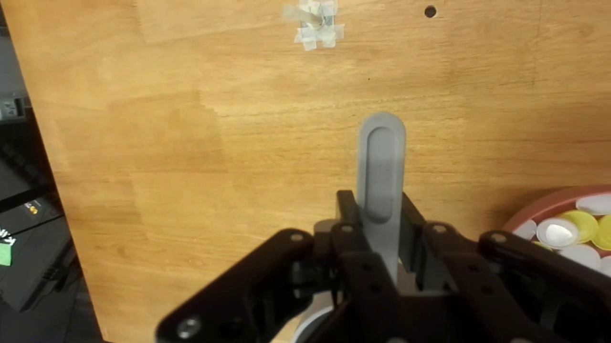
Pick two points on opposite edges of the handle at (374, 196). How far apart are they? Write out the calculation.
Physical size ≈ 1.9 cm
Endpoints: (356, 196), (402, 198)
Size in pixels = √((402 - 356)² + (198 - 196)²) = 46 px
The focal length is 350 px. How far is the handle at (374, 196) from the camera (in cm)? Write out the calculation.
Depth = focal length · physical size / size in pixels = 350 · 1.9 / 46 = 14.5 cm
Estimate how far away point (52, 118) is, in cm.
48.2
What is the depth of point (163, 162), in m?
0.440
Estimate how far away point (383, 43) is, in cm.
31.5
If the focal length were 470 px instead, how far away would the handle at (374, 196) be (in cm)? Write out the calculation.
Depth = focal length · physical size / size in pixels = 470 · 1.9 / 46 = 19.4 cm
